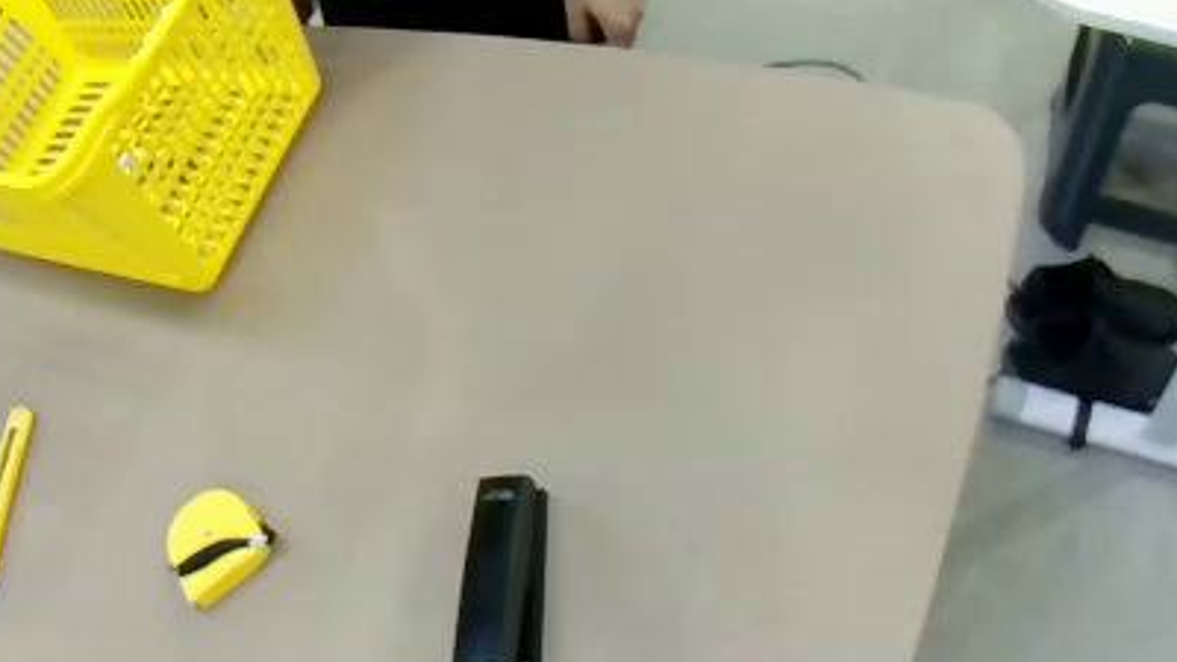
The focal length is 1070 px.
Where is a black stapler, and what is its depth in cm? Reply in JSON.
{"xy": [501, 584], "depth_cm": 52.6}
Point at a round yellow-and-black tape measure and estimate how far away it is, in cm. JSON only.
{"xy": [219, 545], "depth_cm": 61.3}
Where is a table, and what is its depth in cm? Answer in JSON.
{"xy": [687, 295], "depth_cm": 60.2}
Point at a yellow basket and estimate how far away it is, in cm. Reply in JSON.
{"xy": [72, 72], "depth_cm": 85.9}
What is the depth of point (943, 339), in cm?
54.2
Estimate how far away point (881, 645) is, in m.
0.49
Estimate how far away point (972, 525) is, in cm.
138.1
